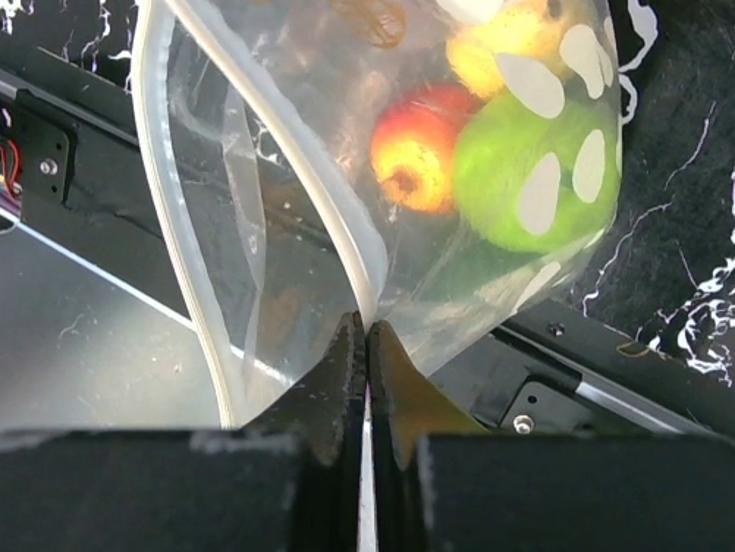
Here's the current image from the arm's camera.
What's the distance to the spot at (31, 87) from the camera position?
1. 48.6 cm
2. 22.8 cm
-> 1
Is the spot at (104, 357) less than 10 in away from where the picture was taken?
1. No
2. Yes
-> 1
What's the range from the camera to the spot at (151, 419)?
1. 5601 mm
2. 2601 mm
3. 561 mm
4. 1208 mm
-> 3
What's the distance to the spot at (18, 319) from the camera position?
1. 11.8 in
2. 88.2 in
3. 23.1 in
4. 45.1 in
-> 3
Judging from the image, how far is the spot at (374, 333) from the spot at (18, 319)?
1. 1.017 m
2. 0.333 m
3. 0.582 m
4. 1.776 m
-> 3
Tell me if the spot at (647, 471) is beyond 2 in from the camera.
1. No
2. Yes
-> 1
